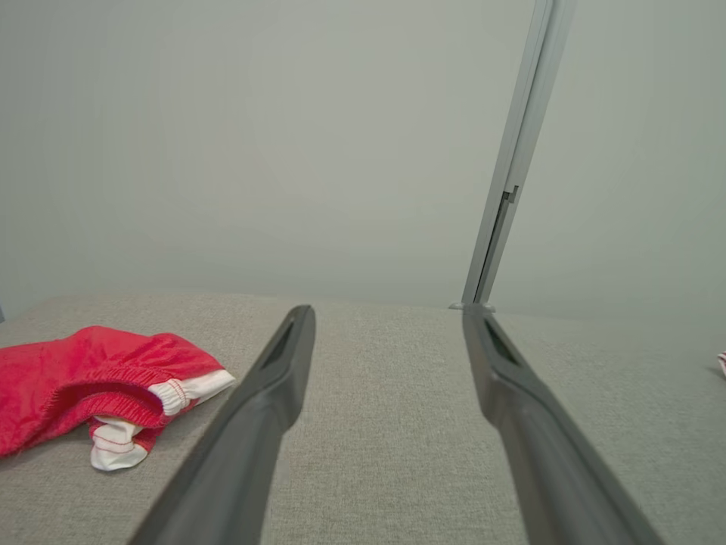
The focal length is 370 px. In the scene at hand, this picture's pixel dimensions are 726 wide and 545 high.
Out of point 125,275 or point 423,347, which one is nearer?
point 423,347

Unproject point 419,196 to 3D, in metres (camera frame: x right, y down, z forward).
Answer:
(0.109, -0.146, 0.710)

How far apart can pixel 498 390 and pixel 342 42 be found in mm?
667

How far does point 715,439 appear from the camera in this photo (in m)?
0.289

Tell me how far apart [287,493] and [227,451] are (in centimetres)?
19.7

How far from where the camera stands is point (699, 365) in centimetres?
41.1

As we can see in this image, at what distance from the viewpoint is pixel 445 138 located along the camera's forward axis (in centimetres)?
66.9

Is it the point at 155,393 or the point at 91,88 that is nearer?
the point at 155,393

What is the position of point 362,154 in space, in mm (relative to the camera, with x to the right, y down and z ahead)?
(1, -212, 680)

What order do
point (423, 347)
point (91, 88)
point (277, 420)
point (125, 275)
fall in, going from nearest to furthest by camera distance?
point (277, 420), point (423, 347), point (91, 88), point (125, 275)

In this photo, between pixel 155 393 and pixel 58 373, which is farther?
pixel 58 373

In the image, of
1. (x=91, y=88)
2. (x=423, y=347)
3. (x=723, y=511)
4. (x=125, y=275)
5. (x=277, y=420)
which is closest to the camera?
(x=277, y=420)

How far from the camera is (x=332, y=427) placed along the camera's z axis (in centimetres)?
27.6

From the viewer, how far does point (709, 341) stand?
1.627ft

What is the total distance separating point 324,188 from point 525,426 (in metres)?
0.671

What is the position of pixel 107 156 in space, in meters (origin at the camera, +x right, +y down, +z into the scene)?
(-0.437, -0.199, 0.673)

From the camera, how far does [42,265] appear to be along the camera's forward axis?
0.750 m

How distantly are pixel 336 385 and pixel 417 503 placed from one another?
121 millimetres

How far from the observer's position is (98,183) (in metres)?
0.691

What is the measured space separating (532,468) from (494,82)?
0.709m

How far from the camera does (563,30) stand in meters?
0.608

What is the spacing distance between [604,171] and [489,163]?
0.793 feet

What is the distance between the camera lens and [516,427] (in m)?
0.067
